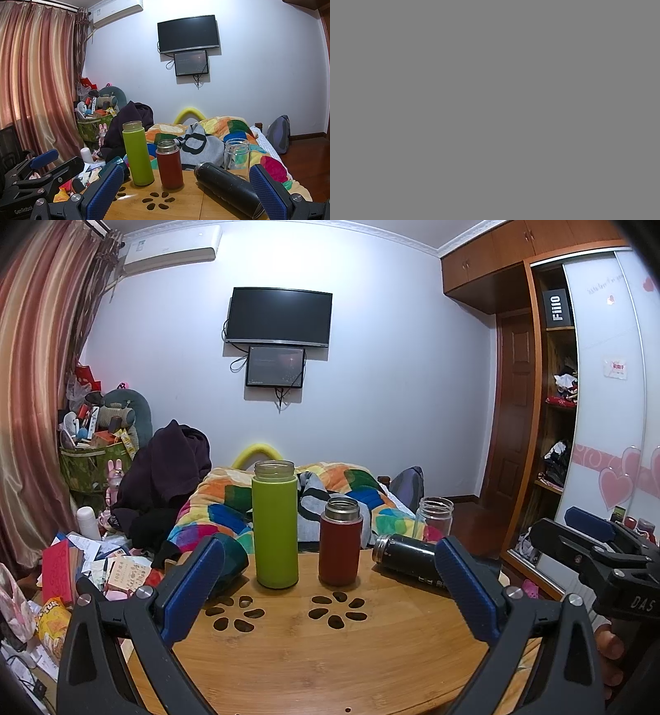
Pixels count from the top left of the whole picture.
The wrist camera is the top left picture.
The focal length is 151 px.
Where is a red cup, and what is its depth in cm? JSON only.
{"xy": [169, 165], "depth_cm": 35.8}
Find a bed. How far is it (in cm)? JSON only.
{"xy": [237, 129], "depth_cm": 94.5}
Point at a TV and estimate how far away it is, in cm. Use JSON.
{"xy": [188, 34], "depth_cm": 158.4}
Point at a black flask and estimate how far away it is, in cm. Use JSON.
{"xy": [227, 191], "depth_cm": 27.7}
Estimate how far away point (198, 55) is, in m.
1.642
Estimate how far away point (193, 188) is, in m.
0.370
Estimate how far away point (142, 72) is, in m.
1.874
